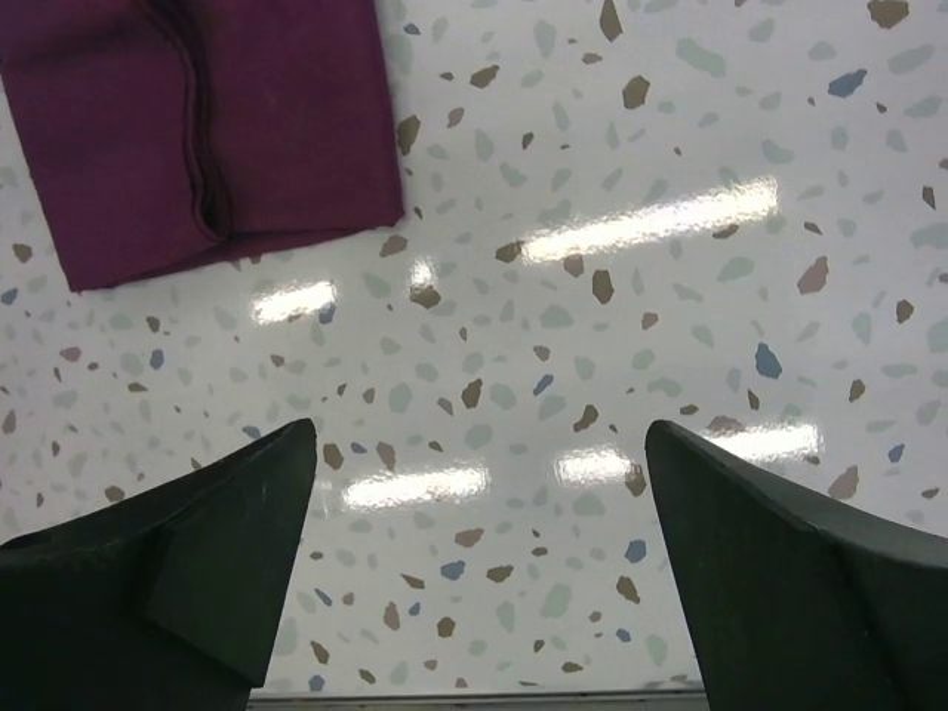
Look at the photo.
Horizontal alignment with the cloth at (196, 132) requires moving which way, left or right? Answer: left
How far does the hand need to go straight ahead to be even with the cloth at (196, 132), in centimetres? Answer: ~27.7 centimetres
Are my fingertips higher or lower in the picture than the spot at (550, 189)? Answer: lower
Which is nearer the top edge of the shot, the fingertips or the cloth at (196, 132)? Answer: the cloth at (196, 132)
